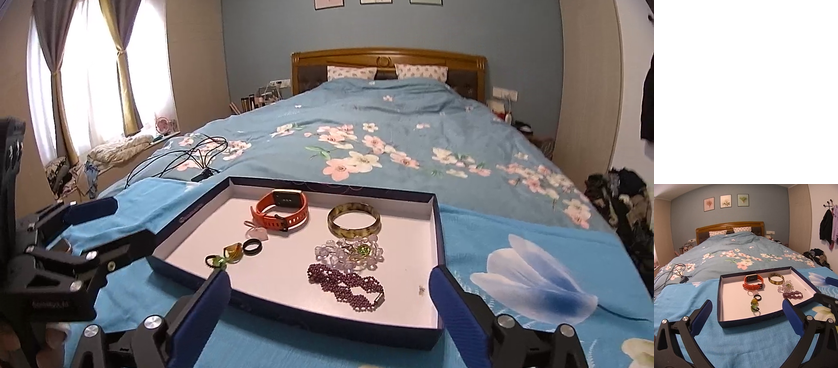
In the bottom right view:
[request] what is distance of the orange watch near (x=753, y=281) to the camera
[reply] 312 millimetres
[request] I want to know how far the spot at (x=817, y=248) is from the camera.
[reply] 1309 millimetres
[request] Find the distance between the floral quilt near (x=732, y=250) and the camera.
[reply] 850 millimetres
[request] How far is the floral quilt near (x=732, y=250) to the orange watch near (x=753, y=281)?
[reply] 627 millimetres
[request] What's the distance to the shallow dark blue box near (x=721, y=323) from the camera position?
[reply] 152 millimetres
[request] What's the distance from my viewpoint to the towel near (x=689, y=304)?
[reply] 210 millimetres
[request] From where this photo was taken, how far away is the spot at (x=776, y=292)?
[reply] 259 millimetres
